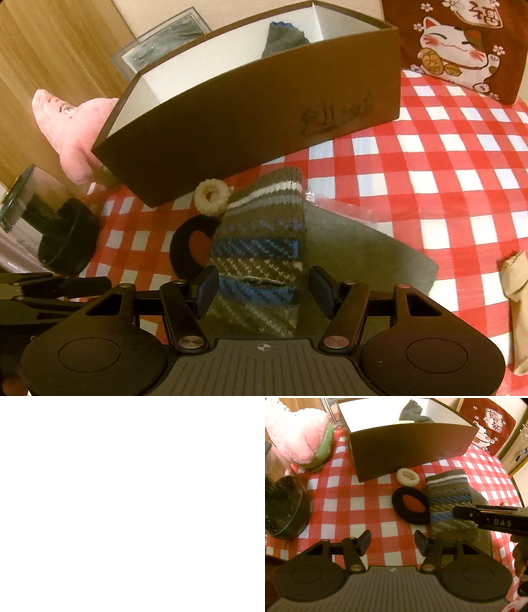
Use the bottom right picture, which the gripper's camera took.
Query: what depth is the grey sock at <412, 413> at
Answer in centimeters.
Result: Depth: 33.5cm.
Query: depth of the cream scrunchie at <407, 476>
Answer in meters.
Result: Somewhere near 0.258m.
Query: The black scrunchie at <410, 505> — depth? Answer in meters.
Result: The black scrunchie at <410, 505> sits about 0.233m away.
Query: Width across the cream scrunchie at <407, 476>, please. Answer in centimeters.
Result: Something like 4.9cm.
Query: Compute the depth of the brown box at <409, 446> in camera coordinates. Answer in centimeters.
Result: Maybe 21.4cm.
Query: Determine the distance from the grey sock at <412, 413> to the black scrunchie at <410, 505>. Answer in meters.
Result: About 0.327m, straight-line.
